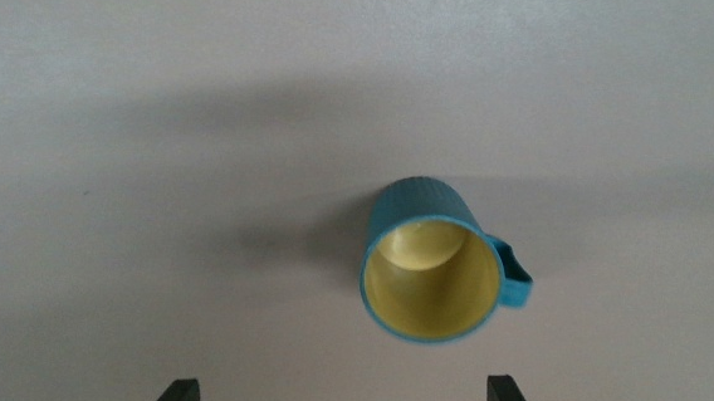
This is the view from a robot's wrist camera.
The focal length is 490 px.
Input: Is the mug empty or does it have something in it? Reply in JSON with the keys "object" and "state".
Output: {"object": "mug", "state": "empty"}
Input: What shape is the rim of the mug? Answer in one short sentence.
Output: The rim of the mug is round.
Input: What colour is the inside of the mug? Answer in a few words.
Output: Yellow
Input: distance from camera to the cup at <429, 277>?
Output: 0.368 m.
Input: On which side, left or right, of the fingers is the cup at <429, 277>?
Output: Right.
